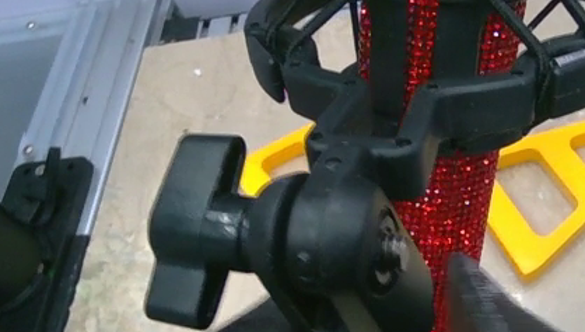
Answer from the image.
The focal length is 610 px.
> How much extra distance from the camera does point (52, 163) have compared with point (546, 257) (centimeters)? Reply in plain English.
Along the optical axis, point (52, 163) lies beyond point (546, 257) by 19 cm.
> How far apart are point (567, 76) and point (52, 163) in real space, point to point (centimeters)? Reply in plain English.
In the real scene, point (567, 76) and point (52, 163) are separated by 48 cm, point to point.
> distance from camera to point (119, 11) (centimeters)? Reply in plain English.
The range from the camera to point (119, 11) is 62 cm.
